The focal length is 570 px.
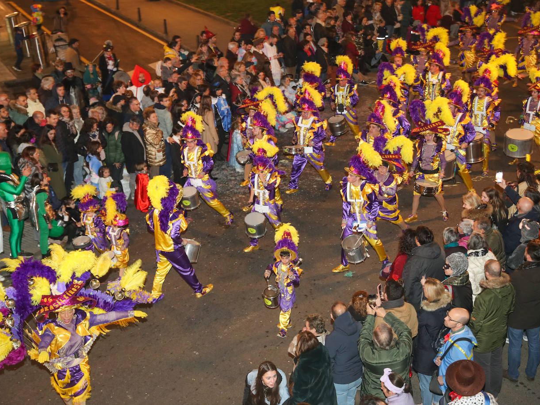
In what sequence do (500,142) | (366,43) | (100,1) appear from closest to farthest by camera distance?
(500,142)
(366,43)
(100,1)

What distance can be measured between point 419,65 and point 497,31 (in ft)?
15.7

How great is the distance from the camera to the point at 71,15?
26814 mm

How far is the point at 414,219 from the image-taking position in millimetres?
11084

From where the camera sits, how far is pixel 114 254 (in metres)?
9.09

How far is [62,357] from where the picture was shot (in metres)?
6.54

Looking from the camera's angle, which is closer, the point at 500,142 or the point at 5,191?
the point at 5,191

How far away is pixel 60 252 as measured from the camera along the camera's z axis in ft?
21.9

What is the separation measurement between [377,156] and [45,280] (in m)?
5.55

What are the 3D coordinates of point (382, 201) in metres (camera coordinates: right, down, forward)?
(1.91, -0.02, 9.71)

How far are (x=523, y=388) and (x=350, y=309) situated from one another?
8.87 ft

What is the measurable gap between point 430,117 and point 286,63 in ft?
20.0

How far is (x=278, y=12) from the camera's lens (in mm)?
18234

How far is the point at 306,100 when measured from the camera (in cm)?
1148

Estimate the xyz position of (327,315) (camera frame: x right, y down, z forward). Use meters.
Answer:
(0.88, 1.73, 8.79)

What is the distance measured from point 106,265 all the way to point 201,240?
160 inches

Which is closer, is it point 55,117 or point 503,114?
point 55,117

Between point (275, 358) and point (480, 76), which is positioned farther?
point (480, 76)

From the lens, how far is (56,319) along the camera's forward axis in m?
6.63

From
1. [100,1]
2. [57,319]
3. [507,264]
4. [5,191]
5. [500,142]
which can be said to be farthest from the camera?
[100,1]

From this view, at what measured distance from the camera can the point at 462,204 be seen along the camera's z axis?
1168 cm

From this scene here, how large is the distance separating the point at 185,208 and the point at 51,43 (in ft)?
45.6

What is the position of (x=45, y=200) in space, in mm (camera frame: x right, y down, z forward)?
(-3830, -41, 9748)
